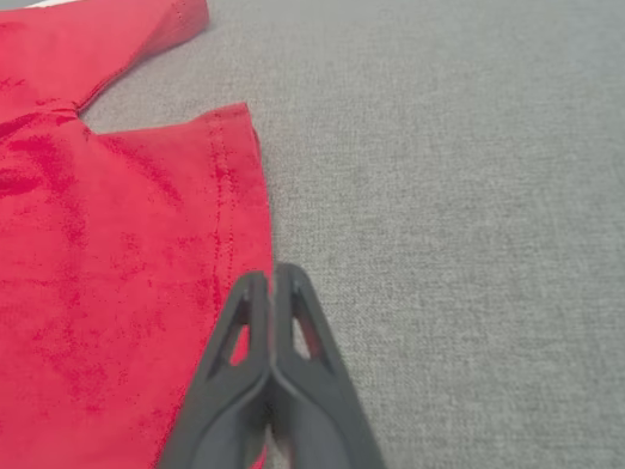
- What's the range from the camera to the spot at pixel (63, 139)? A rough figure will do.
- 22 centimetres
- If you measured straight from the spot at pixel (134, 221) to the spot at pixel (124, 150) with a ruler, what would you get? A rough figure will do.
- 4 centimetres
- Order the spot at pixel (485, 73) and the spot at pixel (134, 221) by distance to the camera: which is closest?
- The spot at pixel (134, 221)
